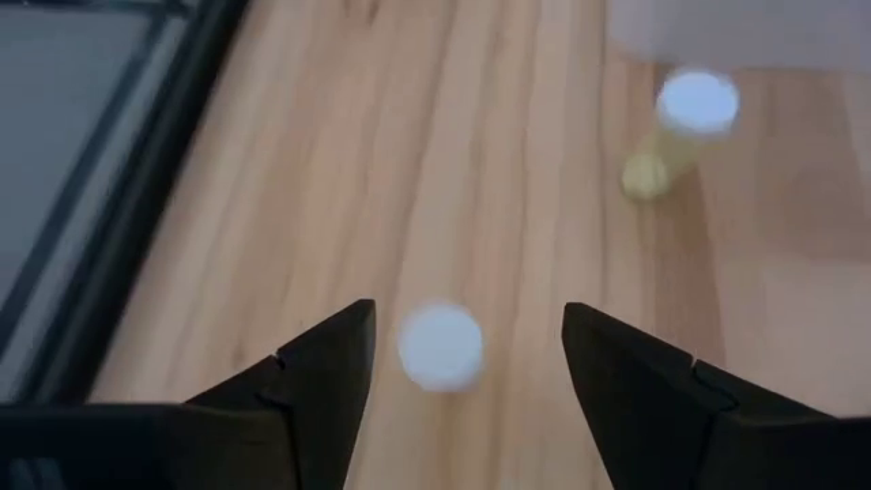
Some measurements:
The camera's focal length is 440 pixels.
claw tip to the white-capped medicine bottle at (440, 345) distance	3 cm.
